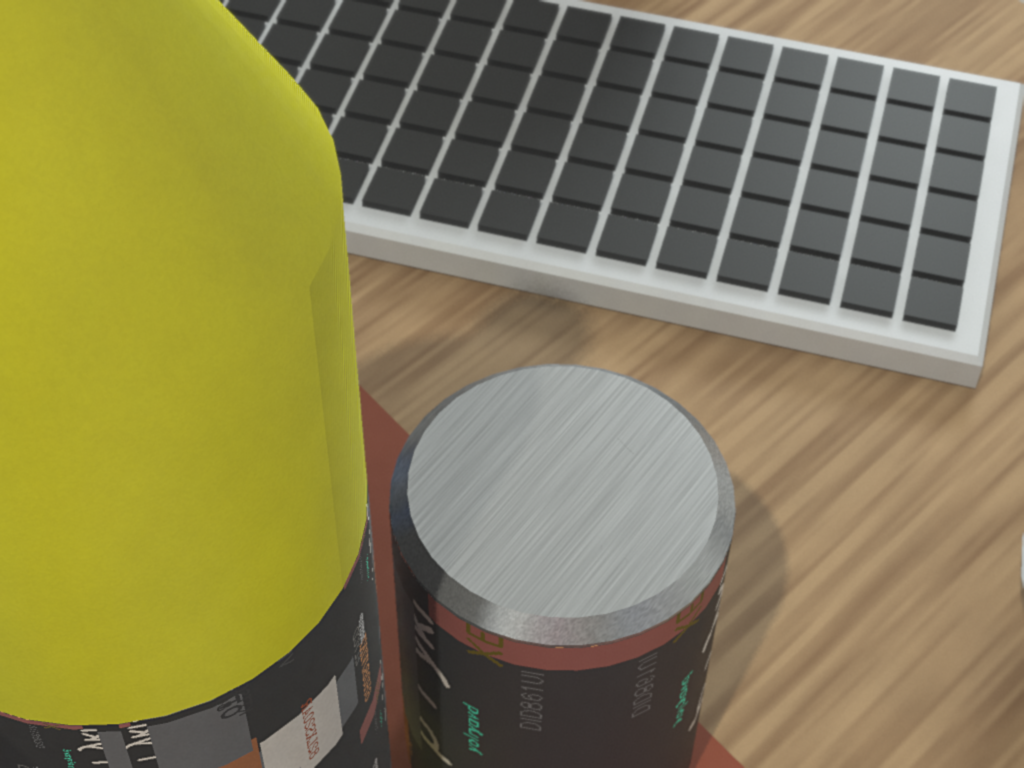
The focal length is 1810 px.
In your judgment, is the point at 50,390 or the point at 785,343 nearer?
the point at 50,390

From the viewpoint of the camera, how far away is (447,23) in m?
0.62

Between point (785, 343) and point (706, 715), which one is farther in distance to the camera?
point (785, 343)

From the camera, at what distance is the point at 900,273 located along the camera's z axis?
55.7cm

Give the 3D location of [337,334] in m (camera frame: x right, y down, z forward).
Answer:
(-0.026, -0.007, 0.274)

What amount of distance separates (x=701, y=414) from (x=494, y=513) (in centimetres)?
17.1

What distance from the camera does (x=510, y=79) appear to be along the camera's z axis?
1.992 feet

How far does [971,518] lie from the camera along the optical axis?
51.6 cm

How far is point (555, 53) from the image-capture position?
61.6 cm

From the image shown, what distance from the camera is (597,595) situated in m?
0.37

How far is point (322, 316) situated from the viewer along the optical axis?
264mm

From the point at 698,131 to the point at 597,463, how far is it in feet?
0.76

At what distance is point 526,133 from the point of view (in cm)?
59.1

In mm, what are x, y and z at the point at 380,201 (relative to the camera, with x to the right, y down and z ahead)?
(-41, -57, 570)

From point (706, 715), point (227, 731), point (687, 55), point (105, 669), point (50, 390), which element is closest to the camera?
point (50, 390)

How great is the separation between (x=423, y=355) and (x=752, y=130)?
5.41 inches

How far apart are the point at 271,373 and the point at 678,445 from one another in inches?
6.06
